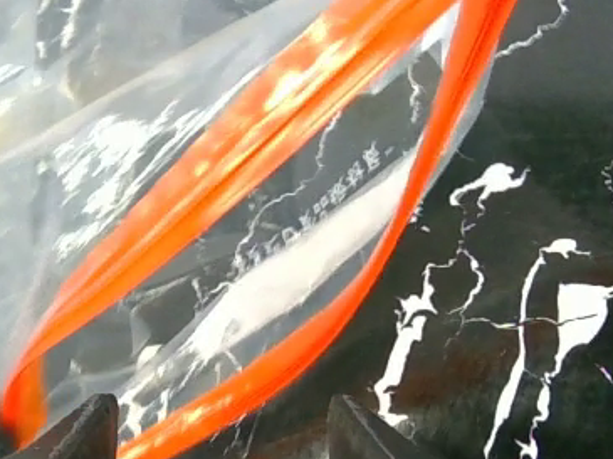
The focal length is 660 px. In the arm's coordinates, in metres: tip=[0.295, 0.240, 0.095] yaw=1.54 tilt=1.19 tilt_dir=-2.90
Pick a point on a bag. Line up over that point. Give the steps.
Bag: pixel (279, 142)
Spot straight below the gripper: (363, 435)
Offset right in the image ≈ 0.033 m (measured parallel to the ground, though from here the point appears left of the landing spot)
Offset up in the image ≈ 0.045 m
Image right, in the arm's axes = (cos(yaw), sin(yaw)) = (cos(1.54), sin(1.54)) = (0.031, 1.000)
Image up, in the arm's axes = (-sin(yaw), cos(yaw)) = (-1.000, 0.031)
Move = offset right × image right + offset up × image up = 0.033 × (0.031, 1.000) + 0.045 × (-1.000, 0.031) = (-0.044, 0.034) m
New position = tip + move = (0.295, 0.240) + (-0.044, 0.034) = (0.251, 0.274) m
Distance to move = √((-0.044)² + 0.034²) = 0.056 m
Lined up before moving (within 0.02 m)? 0.056 ≥ 0.02, so no
